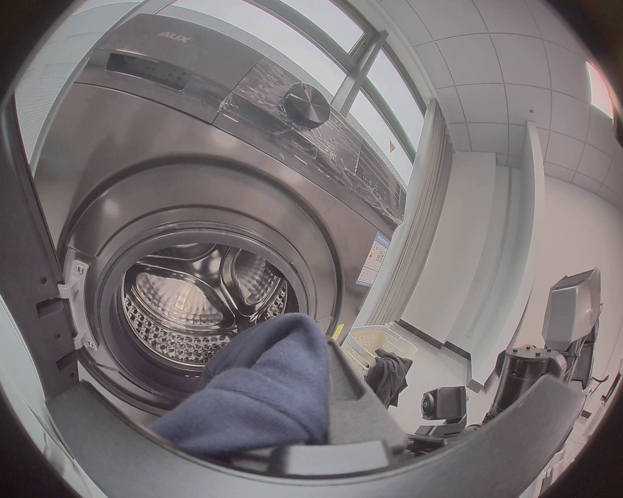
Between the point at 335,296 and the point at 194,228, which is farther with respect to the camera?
the point at 335,296

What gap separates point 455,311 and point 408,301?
0.647 meters

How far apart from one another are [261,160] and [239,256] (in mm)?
364

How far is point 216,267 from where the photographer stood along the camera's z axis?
1.428 ft

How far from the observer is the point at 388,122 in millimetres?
1279

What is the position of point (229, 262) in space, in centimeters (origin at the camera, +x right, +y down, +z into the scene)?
(-23.3, 3.9, 45.1)

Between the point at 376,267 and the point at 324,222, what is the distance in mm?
180

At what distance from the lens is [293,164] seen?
0.610 feet

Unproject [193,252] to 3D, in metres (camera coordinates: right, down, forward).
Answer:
(-0.312, 0.011, 0.390)

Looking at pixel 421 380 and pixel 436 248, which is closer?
pixel 421 380

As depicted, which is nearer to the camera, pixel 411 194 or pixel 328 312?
pixel 328 312

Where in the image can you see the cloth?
[260, 389]

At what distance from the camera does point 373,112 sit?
1158 mm

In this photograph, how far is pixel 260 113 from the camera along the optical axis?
14.4cm

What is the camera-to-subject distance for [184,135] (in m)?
0.118

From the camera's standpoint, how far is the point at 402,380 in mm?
461

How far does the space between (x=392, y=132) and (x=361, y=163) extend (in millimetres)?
1677

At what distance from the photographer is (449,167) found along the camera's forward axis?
2002mm
